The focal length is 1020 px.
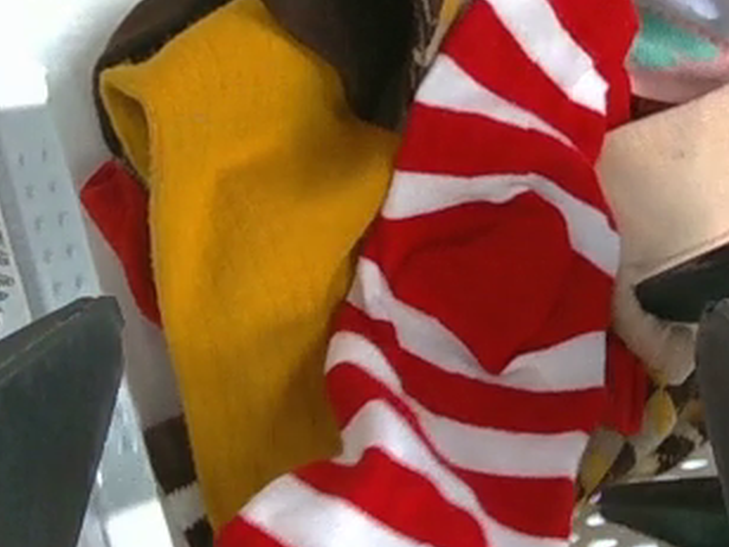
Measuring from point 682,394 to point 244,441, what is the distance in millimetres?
129

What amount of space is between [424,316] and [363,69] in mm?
64

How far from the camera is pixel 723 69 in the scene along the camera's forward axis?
33.1 cm

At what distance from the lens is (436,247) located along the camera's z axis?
0.258 metres

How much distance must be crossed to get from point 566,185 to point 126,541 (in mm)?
141

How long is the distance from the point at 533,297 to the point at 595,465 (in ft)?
0.178

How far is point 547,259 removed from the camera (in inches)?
10.26

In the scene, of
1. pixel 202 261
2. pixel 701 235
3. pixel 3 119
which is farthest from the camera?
pixel 701 235

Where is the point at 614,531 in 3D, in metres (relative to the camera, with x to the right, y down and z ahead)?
(0.070, 0.071, 0.284)

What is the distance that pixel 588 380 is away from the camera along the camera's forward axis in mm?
263

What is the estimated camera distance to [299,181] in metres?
0.252

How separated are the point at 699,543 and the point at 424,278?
0.091 metres

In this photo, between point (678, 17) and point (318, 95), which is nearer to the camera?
point (318, 95)

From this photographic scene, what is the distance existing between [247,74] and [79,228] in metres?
0.064

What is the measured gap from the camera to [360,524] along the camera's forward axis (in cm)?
21.6

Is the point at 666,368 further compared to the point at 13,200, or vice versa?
the point at 666,368

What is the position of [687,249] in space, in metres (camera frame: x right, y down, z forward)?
(0.099, -0.007, 0.304)

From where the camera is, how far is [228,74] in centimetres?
24.3

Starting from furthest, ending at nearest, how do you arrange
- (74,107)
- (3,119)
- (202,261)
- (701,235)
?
(701,235) > (74,107) > (202,261) > (3,119)

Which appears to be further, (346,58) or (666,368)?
(666,368)

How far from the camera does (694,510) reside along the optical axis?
0.239 m

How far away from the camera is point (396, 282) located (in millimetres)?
252

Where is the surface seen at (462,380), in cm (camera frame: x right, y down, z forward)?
(2.4, 2.5, 24.9)
